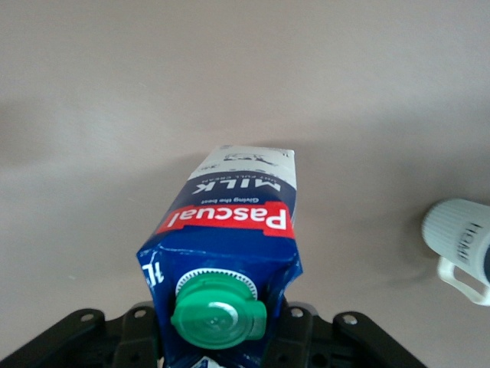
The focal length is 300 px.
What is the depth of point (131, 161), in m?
0.362
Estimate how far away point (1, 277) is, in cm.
38.4
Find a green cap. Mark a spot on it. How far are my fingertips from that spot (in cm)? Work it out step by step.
Where the fingertips would meet: pixel (228, 299), depth ≈ 16.4 cm
Green cap: pixel (218, 314), depth ≈ 10.6 cm
Forward = object depth - fingertip depth = 10.6 - 16.4 = -5.8 cm
Right of the fingertips ≈ 0.0 cm
Down from the fingertips ≈ -1.6 cm
Total distance = √(forward² + right² + down²) = √((-5.8)² + 0.0² + (-1.6)²) = 6.0 cm
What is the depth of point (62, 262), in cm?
38.3
